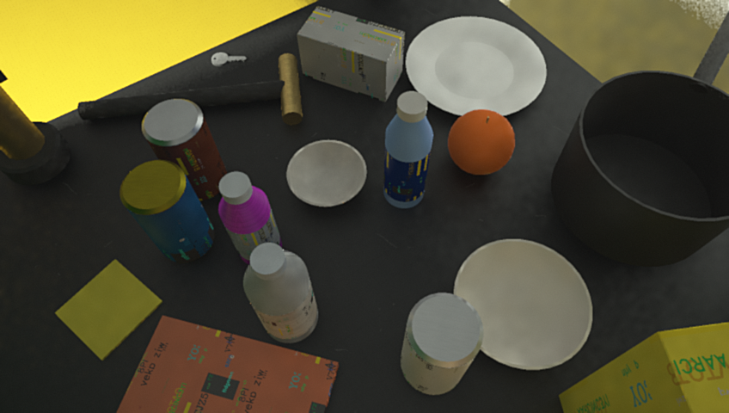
Say the depth of the bowl at 526,303. Roughly is fine.
58 cm or so.

Quick one: depth of the bottle at 407,151? Roughly is fine.
Somewhere near 55 cm.

Checking: how far is the point at 22,117 from the tile at 108,309? Roughly is fine.
They're about 25 cm apart.

Determine the distance from the bowl at 526,303 to the bottle at 407,151. Roughly is fine.
I'd say 22 cm.

Distance from the point at 450,200 to the point at 651,177? Roughly is fine.
My estimate is 26 cm.

What's the 3D distance the point at 242,157 to the point at 101,72? Roughly is fine.
Straight line: 119 cm.

How far does the tile at 108,309 lie from the point of view of this shot? Roughly is fine.
59 cm or so.

